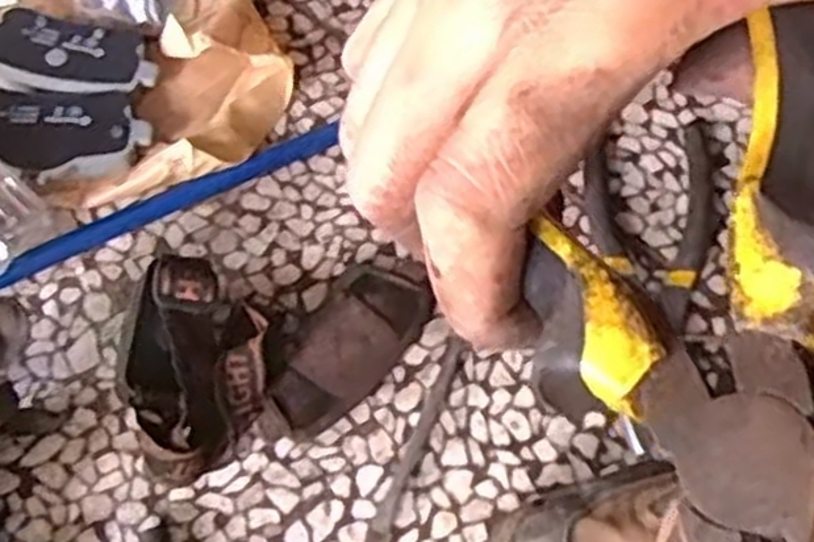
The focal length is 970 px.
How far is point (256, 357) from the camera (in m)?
0.422
